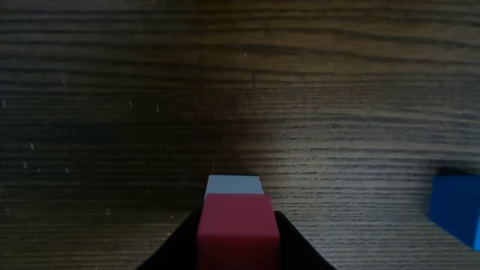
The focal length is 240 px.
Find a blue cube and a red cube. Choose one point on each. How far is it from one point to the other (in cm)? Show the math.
Blue cube: at (454, 212), depth ~ 11.8 cm
Red cube: at (237, 233), depth ~ 7.1 cm
Offset in the image plane ~ 10.7 cm
Depth offset = 11.8 - 7.1 = 4.7 cm
Distance = sqrt(offset in the image plane**2 + depth offset**2) = sqrt(10.7**2 + 4.7**2) = 11.7 cm
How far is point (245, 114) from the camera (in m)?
0.120
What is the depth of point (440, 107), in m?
0.123
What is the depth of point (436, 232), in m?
0.136
